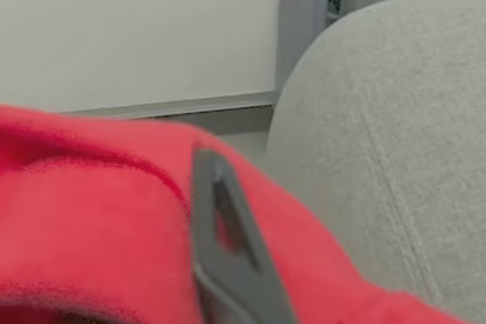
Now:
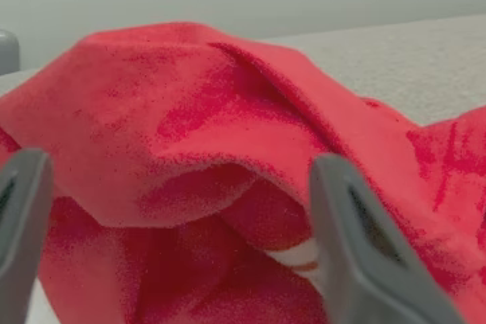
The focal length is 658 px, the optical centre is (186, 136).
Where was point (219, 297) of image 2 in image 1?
moved
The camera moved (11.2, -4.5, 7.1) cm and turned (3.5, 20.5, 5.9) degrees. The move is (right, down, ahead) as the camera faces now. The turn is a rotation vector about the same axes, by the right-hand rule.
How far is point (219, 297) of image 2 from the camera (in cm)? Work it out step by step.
Match in image 1: it moved, so can't triangulate
Depth by eye ≈ 20.0 cm
